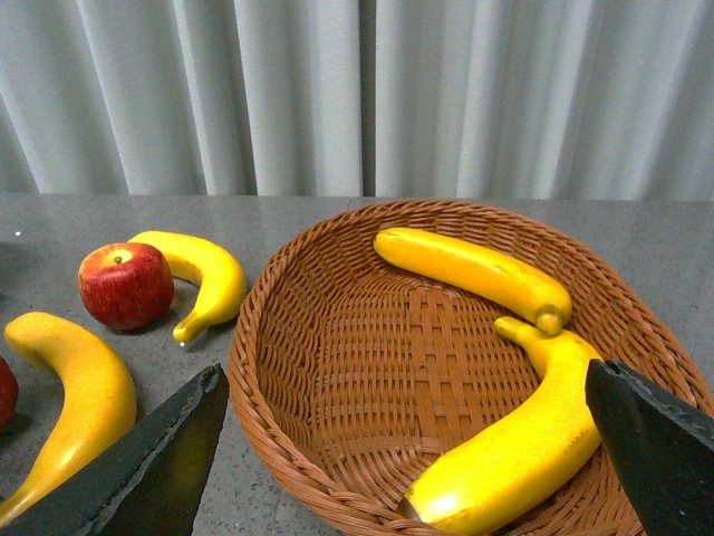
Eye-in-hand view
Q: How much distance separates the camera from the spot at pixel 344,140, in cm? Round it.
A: 60 centimeters
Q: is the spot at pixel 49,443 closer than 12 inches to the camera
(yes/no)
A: Yes
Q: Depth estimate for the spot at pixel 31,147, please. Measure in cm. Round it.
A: 62 centimeters
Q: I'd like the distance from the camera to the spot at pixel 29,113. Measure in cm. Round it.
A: 59 centimeters
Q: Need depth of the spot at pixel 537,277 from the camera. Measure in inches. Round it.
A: 13 inches
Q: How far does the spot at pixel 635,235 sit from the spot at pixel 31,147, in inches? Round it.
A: 32 inches
